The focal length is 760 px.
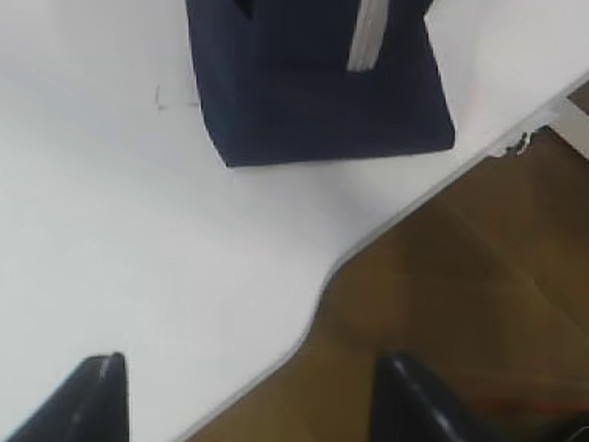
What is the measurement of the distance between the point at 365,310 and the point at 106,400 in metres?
1.074

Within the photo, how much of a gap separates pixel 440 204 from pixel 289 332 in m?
0.857

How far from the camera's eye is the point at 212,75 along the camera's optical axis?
398mm

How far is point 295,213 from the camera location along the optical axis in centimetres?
44.0

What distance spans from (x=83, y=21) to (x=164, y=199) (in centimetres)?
14.9

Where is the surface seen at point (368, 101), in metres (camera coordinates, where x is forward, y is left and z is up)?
(0.391, -0.037, 0.060)

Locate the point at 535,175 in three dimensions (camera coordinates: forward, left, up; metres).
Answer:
(1.252, -0.379, 0.073)

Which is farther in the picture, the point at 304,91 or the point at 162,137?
the point at 162,137

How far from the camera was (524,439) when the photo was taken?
3.557 ft

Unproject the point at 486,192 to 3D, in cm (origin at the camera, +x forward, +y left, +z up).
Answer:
(124.2, -30.3, 4.6)

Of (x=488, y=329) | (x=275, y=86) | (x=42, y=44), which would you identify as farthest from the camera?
(x=488, y=329)

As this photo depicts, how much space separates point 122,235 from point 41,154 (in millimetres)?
78

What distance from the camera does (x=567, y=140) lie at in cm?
126.1

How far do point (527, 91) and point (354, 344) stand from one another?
721mm

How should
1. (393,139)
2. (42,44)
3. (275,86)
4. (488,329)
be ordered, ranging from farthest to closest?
1. (488,329)
2. (42,44)
3. (393,139)
4. (275,86)

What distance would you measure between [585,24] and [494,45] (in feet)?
0.186

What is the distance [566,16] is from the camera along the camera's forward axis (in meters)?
0.490

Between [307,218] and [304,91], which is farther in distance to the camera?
[307,218]

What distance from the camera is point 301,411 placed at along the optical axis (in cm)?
110.2

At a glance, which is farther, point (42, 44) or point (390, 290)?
point (390, 290)

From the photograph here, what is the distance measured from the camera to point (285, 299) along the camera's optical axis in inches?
16.52

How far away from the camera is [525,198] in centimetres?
123.6

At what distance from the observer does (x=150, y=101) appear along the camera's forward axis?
475 mm
